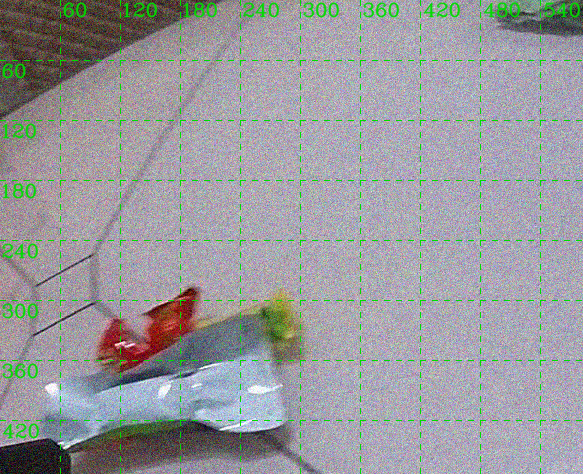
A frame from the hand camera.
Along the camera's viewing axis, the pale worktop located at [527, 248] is 0.28m out.
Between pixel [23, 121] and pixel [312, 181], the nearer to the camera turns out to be pixel [312, 181].
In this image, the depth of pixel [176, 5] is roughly 1.20m.
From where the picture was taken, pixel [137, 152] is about 0.47m away.
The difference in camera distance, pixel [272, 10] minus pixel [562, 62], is 0.21m.
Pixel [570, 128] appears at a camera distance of 0.33m.
